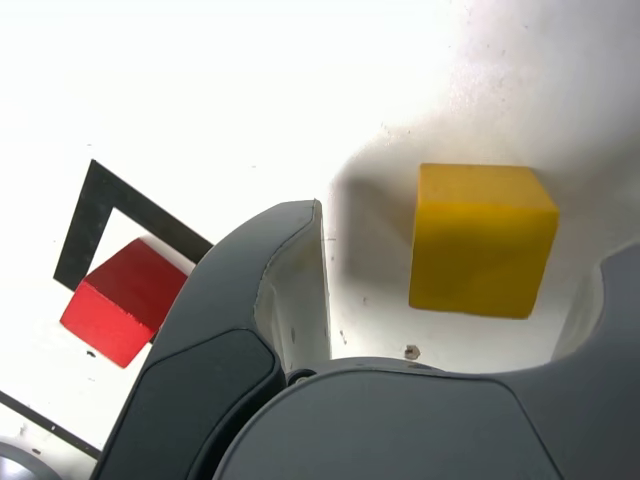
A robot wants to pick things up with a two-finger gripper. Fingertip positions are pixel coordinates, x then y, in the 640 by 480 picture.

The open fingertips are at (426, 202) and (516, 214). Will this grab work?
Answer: No

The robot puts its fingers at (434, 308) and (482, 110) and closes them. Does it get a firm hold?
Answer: Yes

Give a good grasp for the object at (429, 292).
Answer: [[383, 216], [558, 231]]

